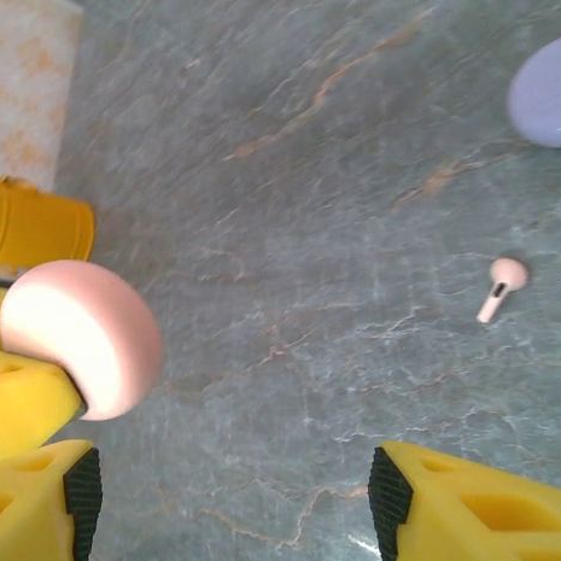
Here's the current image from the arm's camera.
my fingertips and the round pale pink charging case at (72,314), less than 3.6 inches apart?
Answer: yep
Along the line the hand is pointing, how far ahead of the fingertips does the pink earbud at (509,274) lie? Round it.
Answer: approximately 13 centimetres
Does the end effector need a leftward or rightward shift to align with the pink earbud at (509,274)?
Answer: right
